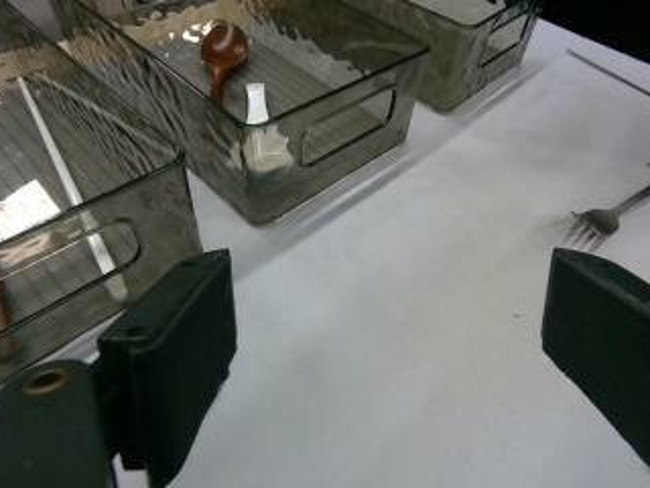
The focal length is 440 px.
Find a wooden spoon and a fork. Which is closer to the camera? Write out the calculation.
Wooden spoon: at (224, 43), depth ≈ 37.7 cm
Fork: at (598, 218), depth ≈ 31.3 cm
Depths: 31.3 < 37.7
Answer: fork
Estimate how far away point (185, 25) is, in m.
0.425
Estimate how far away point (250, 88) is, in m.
0.350
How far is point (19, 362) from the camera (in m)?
0.200
